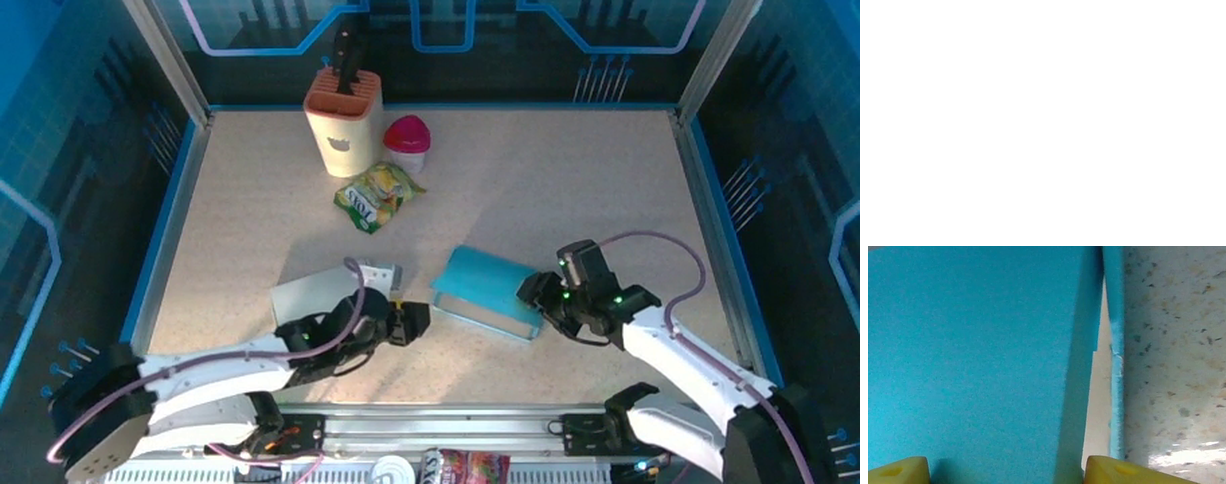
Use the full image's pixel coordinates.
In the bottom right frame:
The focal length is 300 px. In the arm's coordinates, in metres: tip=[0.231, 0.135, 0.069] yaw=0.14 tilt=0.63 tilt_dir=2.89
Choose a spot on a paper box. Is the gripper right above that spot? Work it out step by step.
Paper box: at (948, 366)
Where the gripper would land: (1006, 471)
Error right in the picture: about -0.028 m
Error up in the picture: about 0.028 m
Picture right, in the arm's axes = (cos(yaw), sin(yaw)) = (cos(0.14), sin(0.14)) = (0.990, 0.140)
Picture up, in the arm's axes = (-sin(yaw), cos(yaw)) = (-0.140, 0.990)
Move = error right * picture right + error up * picture up = -0.028 * (0.990, 0.140) + 0.028 * (-0.140, 0.990) = (-0.032, 0.024) m
New position = tip + move = (0.231, 0.135) + (-0.032, 0.024) = (0.199, 0.159) m
Length of the move = sqrt((-0.032)^2 + 0.024^2) = 0.040 m
Lined up (within 0.02 m)? 0.040 >= 0.02, so no
